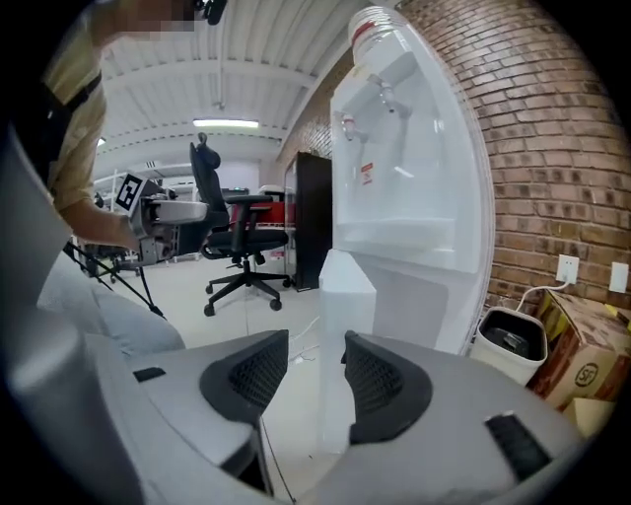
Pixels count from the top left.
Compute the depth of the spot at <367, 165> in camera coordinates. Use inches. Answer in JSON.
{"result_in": 10.5}
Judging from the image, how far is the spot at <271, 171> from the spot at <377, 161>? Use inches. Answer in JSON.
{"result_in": 175.6}
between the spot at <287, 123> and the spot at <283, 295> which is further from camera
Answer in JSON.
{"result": "spot at <287, 123>"}
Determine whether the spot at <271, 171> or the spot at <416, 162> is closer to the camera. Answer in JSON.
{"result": "spot at <416, 162>"}
